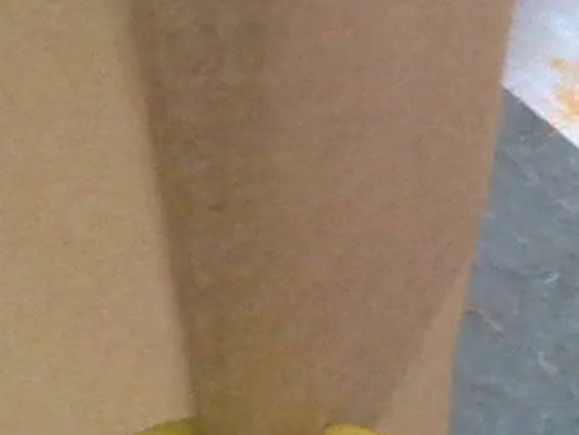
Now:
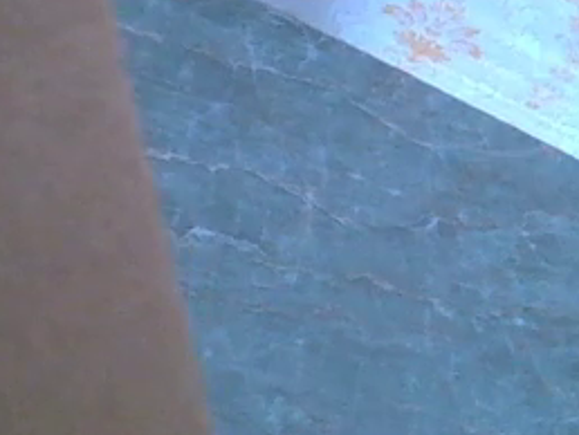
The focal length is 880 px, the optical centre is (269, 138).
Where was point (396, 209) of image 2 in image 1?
[519, 256]
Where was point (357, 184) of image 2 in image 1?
[488, 223]
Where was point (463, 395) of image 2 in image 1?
out of view
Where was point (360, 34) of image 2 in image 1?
[520, 81]
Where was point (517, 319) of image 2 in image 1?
out of view
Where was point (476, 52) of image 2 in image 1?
out of view
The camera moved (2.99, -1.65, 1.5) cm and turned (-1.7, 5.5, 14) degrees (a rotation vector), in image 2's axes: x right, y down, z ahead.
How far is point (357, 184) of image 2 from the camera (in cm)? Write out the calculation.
Same point in image 1: (488, 223)
Lens distortion: small
With the camera's turn undone = (488, 223) rotated by (1.7, -5.5, -14) degrees = (411, 151)
Shift in x = 411 - 357 = 54 px
Pixels from centre = 411 - 269 = 142 px
Depth = (focal length × move right - pixels from centre × move ahead) / shift = (880 × 2.99 - 142 × 1.5) / 54 = (2631.2 - 213) / 54 = 2418.2 / 54 = 44.8 cm
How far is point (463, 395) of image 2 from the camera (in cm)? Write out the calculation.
Same point in image 1: out of view, so can't triangulate
Estimated depth ≈ 40.5 cm
